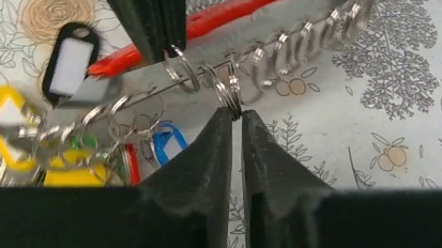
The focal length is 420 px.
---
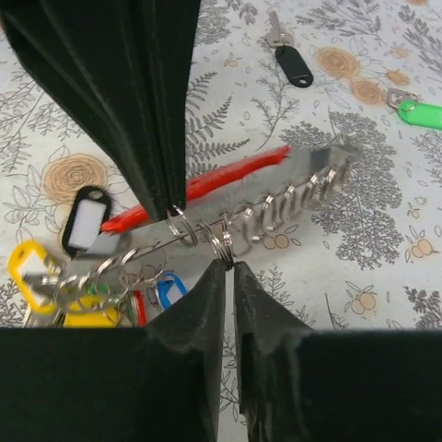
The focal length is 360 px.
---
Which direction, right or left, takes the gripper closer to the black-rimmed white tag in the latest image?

left

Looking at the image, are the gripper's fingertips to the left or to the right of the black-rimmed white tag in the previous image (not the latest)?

right

